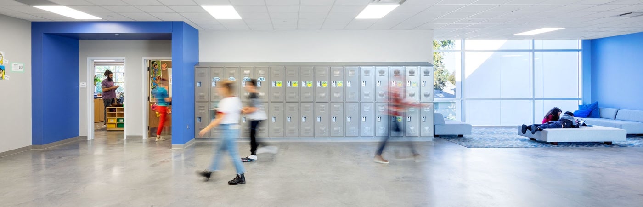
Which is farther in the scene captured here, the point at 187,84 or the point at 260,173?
the point at 187,84

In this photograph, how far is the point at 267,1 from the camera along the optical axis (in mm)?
5023

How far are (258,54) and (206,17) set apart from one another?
1636mm

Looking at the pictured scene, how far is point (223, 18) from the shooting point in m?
6.11

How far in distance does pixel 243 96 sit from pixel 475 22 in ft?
17.2

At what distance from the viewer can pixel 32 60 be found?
636 centimetres

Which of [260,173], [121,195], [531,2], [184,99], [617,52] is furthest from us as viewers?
[617,52]

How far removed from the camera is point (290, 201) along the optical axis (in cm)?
332

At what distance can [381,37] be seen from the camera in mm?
7539

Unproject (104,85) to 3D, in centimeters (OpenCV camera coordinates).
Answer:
(-588, -49, 875)

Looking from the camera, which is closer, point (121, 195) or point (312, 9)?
point (121, 195)

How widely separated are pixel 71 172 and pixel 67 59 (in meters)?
3.89

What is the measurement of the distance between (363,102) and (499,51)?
5.93 meters

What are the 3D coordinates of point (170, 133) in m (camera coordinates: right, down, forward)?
(-3.95, 0.79, 8.45)

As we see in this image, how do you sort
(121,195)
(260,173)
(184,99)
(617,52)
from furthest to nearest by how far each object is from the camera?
(617,52)
(184,99)
(260,173)
(121,195)

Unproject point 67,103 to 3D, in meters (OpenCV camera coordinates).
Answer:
(-5.62, -0.01, 7.16)

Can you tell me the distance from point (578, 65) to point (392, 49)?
7317 mm

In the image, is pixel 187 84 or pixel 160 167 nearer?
pixel 160 167

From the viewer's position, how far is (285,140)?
7379 millimetres

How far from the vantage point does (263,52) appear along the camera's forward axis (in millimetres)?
7465

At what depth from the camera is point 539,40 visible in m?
10.5

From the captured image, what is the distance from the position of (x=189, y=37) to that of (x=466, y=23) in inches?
230

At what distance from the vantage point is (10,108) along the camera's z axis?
589 centimetres
